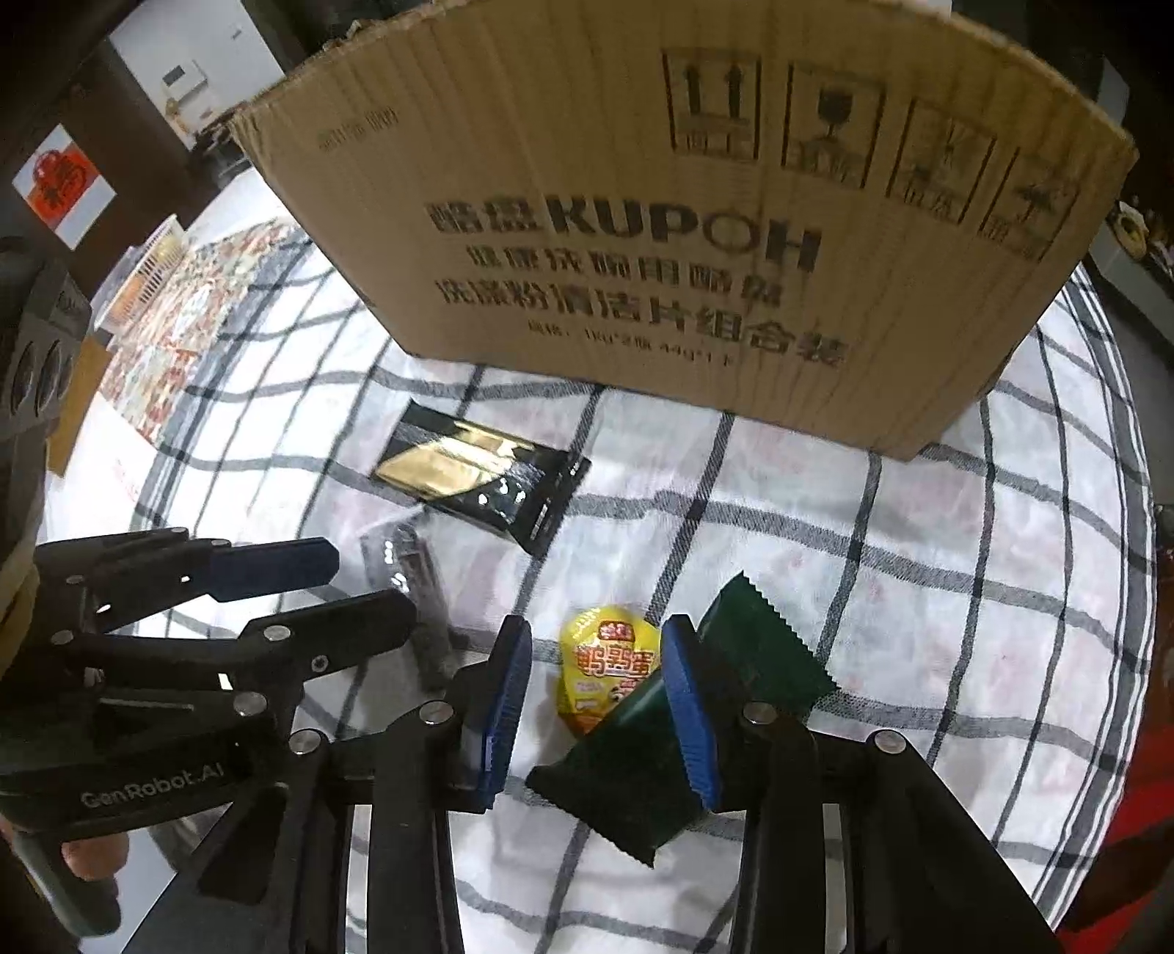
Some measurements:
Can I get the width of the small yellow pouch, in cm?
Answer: 3.8 cm.
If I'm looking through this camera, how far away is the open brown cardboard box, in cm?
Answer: 8.8 cm.
